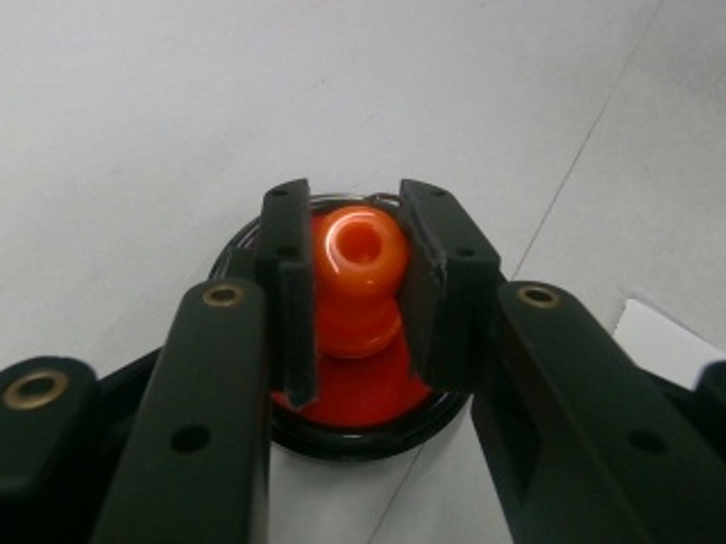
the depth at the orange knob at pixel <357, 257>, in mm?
~105 mm
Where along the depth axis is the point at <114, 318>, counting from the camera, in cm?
~12.1 cm
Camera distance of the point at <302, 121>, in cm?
~16.1 cm
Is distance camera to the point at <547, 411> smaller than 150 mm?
yes
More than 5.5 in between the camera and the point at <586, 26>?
yes
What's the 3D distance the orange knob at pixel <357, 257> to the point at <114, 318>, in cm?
~6.6 cm
